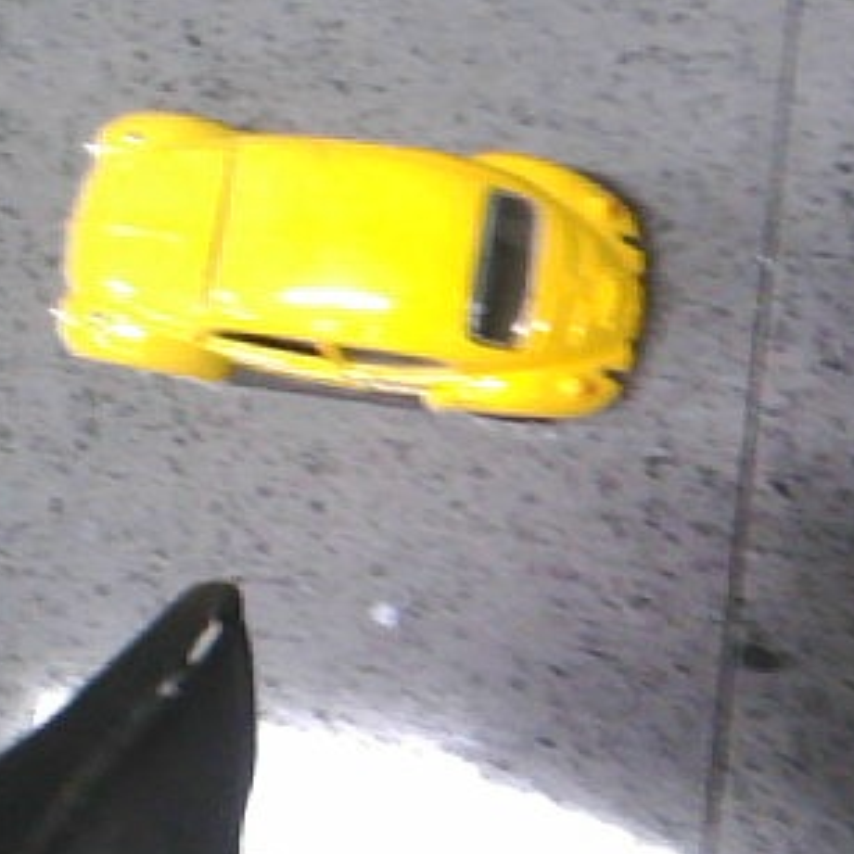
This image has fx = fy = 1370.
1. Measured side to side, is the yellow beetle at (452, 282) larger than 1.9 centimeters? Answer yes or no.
yes
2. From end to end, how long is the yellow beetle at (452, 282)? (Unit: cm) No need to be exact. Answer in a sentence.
Lengthwise, the yellow beetle at (452, 282) comes in at around 10 centimeters.
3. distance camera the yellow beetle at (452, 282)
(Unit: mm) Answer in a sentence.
Measured from the camera, the yellow beetle at (452, 282) is 225 millimeters away.
